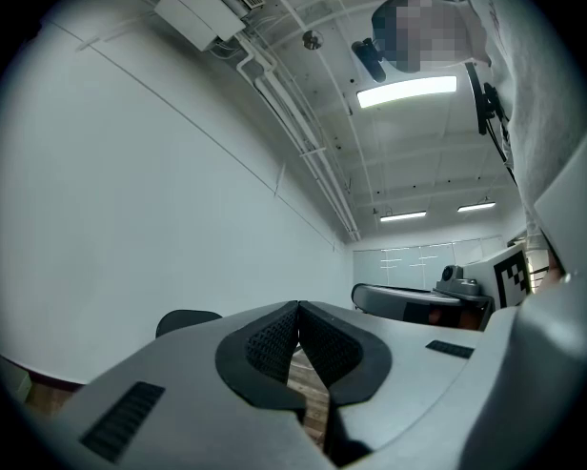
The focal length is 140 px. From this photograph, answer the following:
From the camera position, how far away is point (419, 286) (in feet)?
9.416

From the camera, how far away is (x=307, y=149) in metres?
1.702

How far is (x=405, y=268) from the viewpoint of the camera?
3.219m

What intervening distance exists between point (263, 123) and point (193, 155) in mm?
1250

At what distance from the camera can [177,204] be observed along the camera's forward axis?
816 mm

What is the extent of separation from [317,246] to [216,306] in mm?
1959

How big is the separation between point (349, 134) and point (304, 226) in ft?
6.380

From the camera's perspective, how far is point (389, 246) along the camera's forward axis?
11.994 ft

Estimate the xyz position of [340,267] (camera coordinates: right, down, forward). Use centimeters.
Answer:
(123.0, 85.2, 360.4)

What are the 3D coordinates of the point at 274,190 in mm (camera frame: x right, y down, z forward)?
(-233, -561, 1741)

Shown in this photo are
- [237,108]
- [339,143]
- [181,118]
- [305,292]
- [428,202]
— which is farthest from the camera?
[428,202]

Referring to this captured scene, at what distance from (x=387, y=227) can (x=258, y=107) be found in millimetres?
4306

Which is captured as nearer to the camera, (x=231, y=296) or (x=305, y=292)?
(x=231, y=296)

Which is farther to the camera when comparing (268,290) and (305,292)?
(305,292)

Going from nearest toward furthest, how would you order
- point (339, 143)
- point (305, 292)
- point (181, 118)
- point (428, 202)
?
point (181, 118), point (305, 292), point (339, 143), point (428, 202)

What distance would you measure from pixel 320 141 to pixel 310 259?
1743 millimetres

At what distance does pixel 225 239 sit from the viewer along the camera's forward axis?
1.120 m

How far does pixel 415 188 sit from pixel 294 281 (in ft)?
12.720

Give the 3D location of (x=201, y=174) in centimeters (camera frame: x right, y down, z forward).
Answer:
(-72.3, -46.9, 97.1)

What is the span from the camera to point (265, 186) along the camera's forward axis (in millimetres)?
1606

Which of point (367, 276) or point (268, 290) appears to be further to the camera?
point (367, 276)

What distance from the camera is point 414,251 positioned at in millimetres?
3223

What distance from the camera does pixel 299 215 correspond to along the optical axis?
219.4 cm
